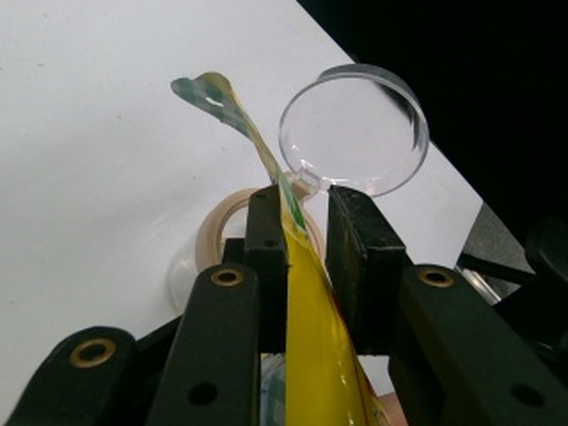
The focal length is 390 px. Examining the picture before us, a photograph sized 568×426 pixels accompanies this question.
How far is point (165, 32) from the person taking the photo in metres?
0.36

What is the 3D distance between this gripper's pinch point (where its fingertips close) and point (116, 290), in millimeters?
198

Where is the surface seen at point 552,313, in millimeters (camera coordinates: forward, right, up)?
(441, 301, -112)

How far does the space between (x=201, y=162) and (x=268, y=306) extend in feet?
0.87

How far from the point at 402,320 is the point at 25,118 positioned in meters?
0.30

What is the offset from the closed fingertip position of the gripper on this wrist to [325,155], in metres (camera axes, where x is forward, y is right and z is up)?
(0.118, 0.019, 0.036)

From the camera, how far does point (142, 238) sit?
0.927ft

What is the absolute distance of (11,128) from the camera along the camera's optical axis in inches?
10.45

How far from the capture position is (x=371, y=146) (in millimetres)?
218

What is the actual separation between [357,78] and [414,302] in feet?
0.47

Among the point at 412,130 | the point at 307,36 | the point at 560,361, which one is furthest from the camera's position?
the point at 307,36

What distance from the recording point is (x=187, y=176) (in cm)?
31.9

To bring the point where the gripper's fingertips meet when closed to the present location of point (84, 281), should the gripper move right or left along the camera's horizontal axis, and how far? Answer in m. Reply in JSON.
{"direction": "left", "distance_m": 0.140}

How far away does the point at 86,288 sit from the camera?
0.25 meters

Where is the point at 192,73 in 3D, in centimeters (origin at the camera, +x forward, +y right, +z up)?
(36.1, -8.7, 13.2)

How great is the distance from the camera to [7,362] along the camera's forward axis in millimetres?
217

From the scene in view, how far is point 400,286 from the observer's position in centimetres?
7.8

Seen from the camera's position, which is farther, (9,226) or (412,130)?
(9,226)

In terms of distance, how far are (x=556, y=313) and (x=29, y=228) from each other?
1.697ft

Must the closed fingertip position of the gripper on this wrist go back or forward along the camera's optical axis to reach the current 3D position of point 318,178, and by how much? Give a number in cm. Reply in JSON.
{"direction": "forward", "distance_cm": 12.4}

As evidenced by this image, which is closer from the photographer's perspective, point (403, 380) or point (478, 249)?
point (403, 380)

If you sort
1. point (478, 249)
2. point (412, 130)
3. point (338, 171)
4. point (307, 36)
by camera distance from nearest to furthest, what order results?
1. point (412, 130)
2. point (338, 171)
3. point (307, 36)
4. point (478, 249)

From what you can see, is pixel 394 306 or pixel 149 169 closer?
pixel 394 306

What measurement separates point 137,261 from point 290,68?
27.4 cm

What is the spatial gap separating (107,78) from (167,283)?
0.588 ft

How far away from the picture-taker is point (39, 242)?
248 mm

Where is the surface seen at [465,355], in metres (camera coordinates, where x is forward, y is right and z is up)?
(0.057, 0.026, -0.021)
